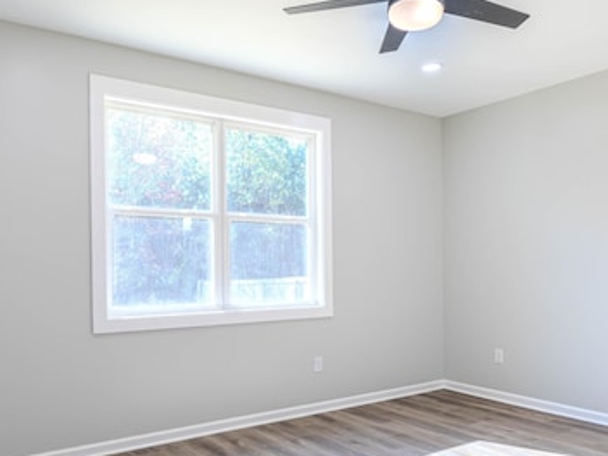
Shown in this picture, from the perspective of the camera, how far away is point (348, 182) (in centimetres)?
466

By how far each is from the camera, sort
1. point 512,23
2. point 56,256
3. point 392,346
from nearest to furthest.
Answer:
point 512,23 < point 56,256 < point 392,346

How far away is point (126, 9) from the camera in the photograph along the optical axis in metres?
3.10

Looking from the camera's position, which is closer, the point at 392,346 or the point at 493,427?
the point at 493,427

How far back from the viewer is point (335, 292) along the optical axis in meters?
4.51

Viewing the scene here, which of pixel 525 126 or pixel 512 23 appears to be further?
pixel 525 126

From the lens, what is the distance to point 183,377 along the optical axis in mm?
3670

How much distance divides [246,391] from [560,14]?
3233 millimetres

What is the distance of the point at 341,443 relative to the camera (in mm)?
3508

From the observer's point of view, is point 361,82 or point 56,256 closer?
point 56,256

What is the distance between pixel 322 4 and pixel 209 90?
159cm

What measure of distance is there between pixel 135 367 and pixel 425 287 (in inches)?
112

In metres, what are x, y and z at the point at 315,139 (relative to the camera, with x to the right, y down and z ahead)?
(0.10, -0.73, 4.52)

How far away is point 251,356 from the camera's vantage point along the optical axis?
400 centimetres

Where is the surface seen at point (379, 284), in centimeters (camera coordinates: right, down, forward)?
(68, 52, 479)

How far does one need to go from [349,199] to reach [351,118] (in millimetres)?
713

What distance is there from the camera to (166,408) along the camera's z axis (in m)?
3.58

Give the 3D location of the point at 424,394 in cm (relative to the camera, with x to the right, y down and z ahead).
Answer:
(113, 157, 486)

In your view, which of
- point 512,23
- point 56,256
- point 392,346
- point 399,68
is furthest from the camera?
point 392,346

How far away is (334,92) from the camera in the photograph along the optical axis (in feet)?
15.0

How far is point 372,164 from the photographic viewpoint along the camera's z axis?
4.83 meters

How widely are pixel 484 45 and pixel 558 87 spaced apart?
1.18m

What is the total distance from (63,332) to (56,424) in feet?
1.84
